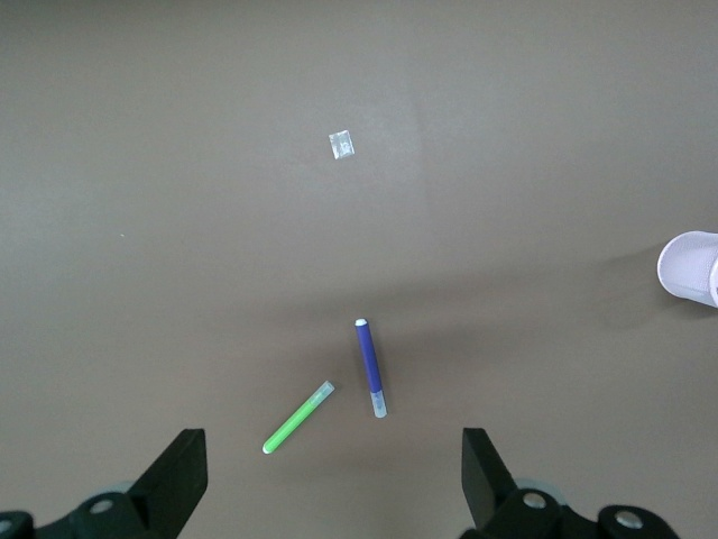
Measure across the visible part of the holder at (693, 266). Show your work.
Physical size ≈ 7.8 cm
Opposite edges: (687, 233), (687, 299)
Size in pixels = 299 − 233 = 66 px
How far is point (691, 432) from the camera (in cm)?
55.5
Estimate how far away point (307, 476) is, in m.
0.597
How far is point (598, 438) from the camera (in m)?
0.563
